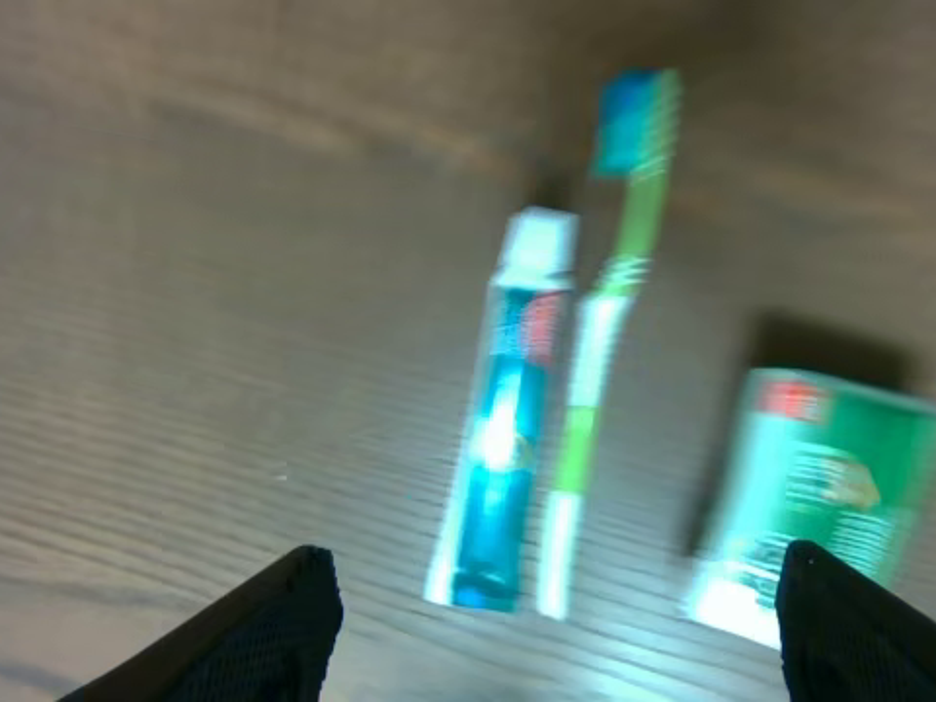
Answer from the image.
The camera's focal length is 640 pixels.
Scanning the gripper left-to-right across the camera view, does it line up with the green packet at <841, 449> before or after crossing where it is now?
A. after B. before
A.
Suppose the photo is turned upside down. Does the toothpaste cap at <539, 250> end up nearer the top than the green packet at <841, 449>?
A. yes B. no
B.
To stop the green packet at <841, 449> from being pushed sideways into the toothpaste cap at <539, 250>, which side of the green packet at <841, 449> should a stopper go on, left or right, as the camera sees it?
A. right B. left
B.
